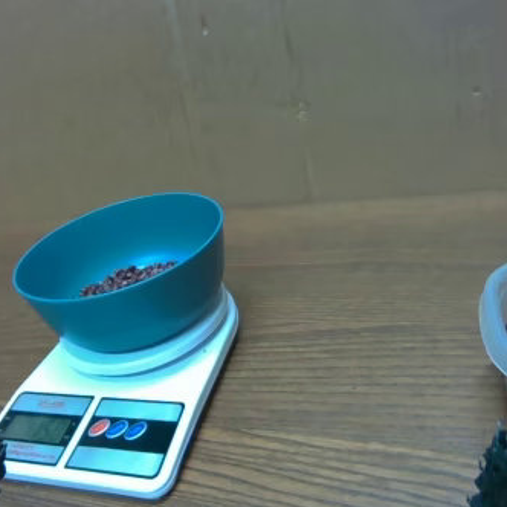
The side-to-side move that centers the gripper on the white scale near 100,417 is 10.3cm left.
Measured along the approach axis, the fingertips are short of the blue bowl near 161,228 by 36.7cm.
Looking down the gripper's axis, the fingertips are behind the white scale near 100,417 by 19.9cm.
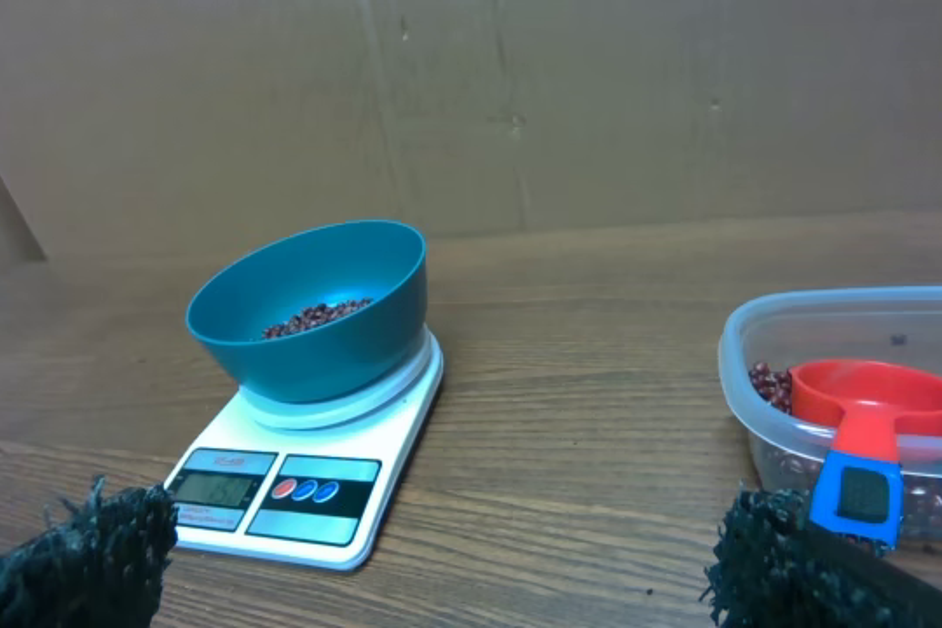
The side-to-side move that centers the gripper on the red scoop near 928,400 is 21.3cm right.
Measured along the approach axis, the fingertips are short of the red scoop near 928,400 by 14.3cm.
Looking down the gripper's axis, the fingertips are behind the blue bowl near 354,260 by 36.7cm.
